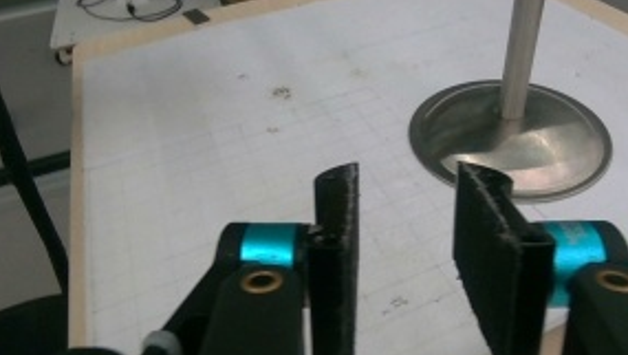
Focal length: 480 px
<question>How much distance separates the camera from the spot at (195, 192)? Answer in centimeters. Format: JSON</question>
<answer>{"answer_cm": 34.7}</answer>
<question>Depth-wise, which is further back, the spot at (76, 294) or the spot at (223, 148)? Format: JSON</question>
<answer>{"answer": "spot at (223, 148)"}</answer>
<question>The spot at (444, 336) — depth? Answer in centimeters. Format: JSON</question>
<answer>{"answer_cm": 23.7}</answer>
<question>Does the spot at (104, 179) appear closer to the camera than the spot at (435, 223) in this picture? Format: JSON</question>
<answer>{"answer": false}</answer>
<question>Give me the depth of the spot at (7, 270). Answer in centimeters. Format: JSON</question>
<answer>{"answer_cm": 117.3}</answer>
